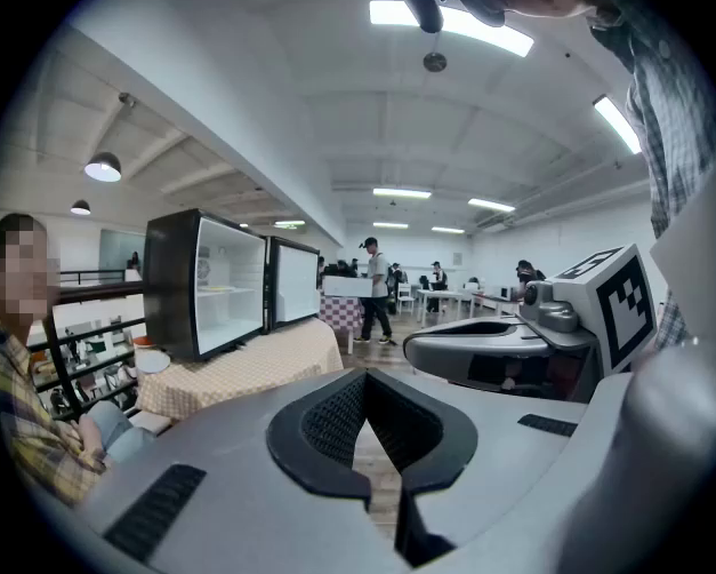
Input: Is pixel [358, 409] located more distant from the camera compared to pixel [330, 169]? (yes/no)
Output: no
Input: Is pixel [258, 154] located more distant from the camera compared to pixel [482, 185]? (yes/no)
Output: no
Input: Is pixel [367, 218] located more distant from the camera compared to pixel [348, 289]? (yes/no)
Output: yes
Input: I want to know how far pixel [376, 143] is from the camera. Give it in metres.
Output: about 2.17 metres
